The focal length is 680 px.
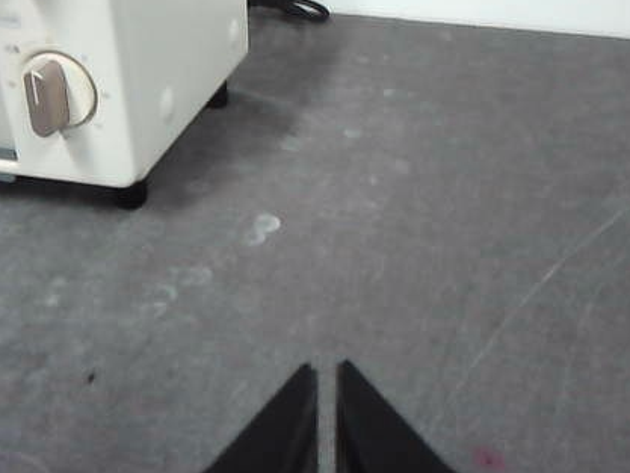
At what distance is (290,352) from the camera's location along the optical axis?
11.54 inches

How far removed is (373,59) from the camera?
59.1 cm

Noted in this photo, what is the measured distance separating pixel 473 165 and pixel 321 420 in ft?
0.764

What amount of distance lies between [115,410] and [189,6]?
0.743 feet

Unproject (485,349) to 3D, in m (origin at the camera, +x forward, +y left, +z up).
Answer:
(0.298, -0.075, -0.049)

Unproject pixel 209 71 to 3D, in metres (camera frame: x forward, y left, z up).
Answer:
(0.427, 0.066, 0.104)

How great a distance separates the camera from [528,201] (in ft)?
1.318

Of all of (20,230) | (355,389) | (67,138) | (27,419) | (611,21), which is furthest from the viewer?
(611,21)

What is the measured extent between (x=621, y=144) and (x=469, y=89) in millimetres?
126

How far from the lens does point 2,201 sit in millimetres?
383

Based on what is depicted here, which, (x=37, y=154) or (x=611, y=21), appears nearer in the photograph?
(x=37, y=154)

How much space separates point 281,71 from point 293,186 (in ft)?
0.607

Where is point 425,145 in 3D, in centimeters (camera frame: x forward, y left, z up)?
(45.8, -7.5, 6.1)

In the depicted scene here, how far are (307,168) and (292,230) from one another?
0.070 metres

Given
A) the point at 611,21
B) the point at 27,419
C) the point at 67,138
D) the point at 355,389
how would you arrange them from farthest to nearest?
the point at 611,21, the point at 67,138, the point at 27,419, the point at 355,389

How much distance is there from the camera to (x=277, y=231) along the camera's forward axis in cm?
36.8

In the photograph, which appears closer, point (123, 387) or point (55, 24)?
point (123, 387)

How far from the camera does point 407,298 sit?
325mm

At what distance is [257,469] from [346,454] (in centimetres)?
2.0

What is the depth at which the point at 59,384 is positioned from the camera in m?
0.275

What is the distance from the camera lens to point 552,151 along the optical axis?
17.93 inches

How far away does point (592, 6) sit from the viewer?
0.644 metres

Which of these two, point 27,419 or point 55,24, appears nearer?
point 27,419
